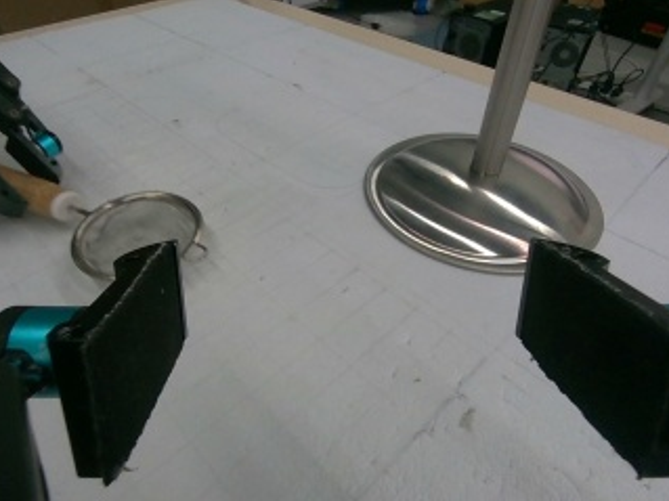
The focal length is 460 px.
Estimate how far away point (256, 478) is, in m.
0.171
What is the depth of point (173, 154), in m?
0.340
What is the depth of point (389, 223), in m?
0.274
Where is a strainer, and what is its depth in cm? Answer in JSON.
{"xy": [137, 229], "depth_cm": 27.1}
